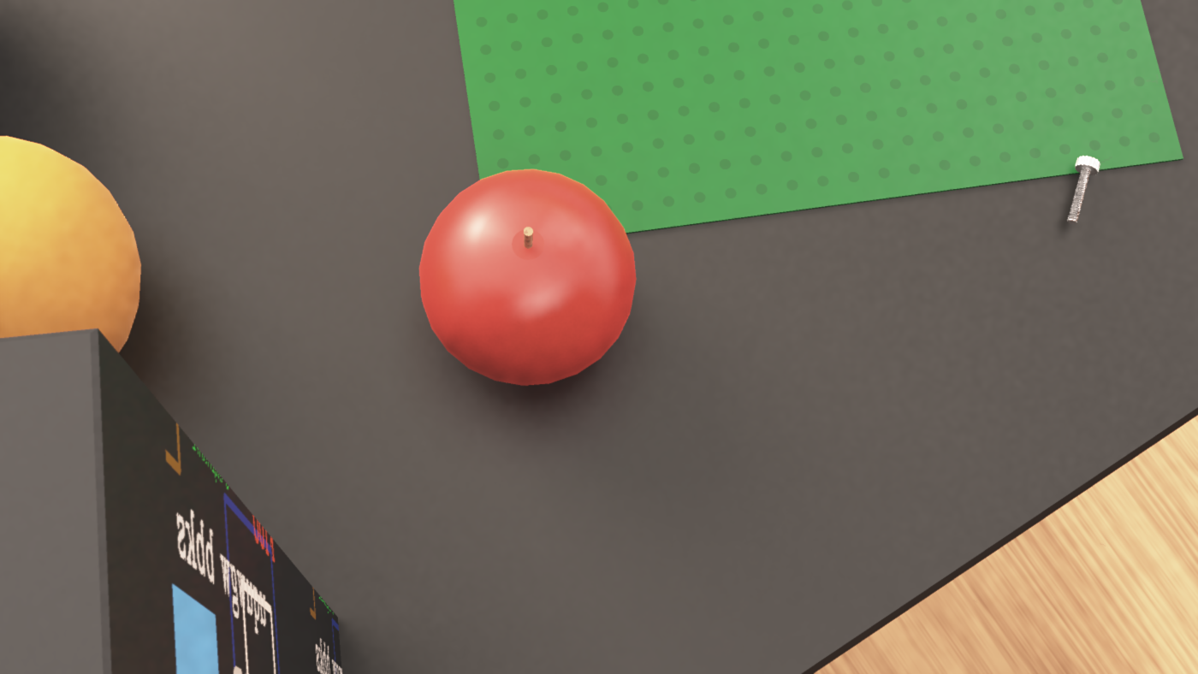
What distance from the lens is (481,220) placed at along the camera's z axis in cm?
45.9

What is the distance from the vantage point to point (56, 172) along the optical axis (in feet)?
1.486

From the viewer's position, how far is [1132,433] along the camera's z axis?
0.507 meters

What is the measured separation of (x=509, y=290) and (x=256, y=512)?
0.105 metres

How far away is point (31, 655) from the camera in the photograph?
19.8 cm

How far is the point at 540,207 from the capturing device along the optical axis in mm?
460

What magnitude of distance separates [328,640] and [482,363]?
8.5cm

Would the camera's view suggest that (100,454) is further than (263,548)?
No

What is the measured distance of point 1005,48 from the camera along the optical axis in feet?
1.774

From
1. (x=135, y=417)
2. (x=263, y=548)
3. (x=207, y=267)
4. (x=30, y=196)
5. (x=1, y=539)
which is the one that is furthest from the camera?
(x=207, y=267)

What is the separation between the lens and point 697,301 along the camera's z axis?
0.513 meters

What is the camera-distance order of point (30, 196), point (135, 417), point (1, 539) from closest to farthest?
point (1, 539), point (135, 417), point (30, 196)

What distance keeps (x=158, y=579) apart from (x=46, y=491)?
1.28 inches

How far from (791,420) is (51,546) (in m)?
0.326

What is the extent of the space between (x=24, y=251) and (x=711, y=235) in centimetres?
20.1

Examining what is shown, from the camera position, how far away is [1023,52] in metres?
0.540

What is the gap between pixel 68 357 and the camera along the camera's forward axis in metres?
0.208

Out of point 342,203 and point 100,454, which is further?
point 342,203

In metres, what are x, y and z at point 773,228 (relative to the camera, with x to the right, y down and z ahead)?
(0.054, -0.033, 0.521)

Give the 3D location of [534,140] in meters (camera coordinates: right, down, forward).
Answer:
(-0.020, -0.061, 0.525)

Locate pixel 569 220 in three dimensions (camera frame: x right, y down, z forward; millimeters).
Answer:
(-8, -32, 460)

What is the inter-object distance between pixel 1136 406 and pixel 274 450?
25.7 centimetres

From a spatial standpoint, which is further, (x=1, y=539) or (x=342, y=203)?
(x=342, y=203)
